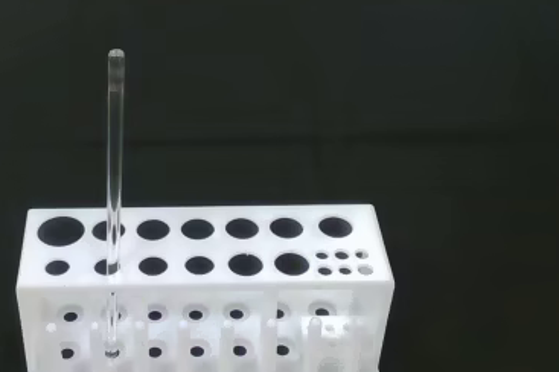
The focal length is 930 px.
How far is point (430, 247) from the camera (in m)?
0.708
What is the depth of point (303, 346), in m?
0.594
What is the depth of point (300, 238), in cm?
58.9
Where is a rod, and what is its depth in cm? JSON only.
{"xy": [116, 60], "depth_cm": 46.4}
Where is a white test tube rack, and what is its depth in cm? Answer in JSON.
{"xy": [255, 305], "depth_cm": 57.0}
